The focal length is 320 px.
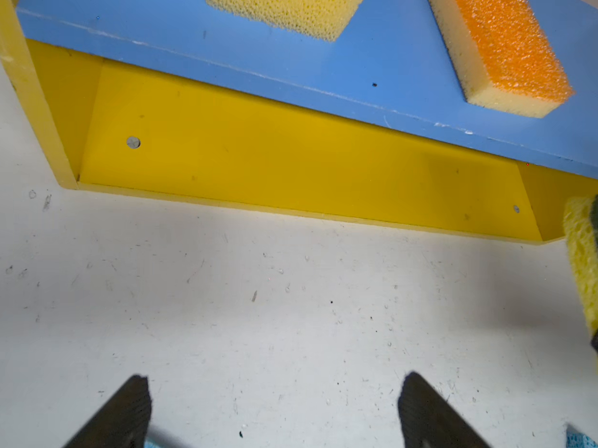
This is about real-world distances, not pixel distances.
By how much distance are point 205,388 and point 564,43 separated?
15.19 inches

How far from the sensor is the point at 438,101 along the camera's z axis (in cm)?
18.3

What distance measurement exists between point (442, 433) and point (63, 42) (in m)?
0.163

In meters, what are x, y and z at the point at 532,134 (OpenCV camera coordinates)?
(0.146, -0.053, 0.214)

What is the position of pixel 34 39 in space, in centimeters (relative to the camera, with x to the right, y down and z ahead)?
(-10.5, -6.9, 11.6)

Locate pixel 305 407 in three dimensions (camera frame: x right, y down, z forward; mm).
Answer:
(3, 124, 245)

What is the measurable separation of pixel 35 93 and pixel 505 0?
0.276 metres

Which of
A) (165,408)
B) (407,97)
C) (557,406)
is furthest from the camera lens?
(557,406)

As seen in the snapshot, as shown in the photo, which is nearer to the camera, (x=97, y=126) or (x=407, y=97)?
(x=407, y=97)

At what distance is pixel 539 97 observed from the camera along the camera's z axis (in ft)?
0.658

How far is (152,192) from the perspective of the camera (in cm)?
23.3

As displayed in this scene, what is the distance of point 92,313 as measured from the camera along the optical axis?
0.203 metres

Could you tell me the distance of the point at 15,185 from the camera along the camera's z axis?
0.202 meters

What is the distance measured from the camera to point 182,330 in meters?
0.223

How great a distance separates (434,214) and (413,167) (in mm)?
51

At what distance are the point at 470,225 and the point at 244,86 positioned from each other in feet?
1.034

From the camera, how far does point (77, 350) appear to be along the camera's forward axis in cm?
19.4

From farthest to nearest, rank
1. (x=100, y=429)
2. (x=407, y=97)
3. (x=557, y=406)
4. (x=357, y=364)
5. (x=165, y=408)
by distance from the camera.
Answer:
1. (x=557, y=406)
2. (x=357, y=364)
3. (x=165, y=408)
4. (x=407, y=97)
5. (x=100, y=429)

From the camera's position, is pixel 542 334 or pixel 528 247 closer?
pixel 542 334

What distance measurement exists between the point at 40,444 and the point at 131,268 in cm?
10.0

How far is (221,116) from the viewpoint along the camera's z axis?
274 mm

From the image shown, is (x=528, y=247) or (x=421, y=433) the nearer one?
(x=421, y=433)

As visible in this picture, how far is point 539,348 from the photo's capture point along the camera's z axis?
1.215ft
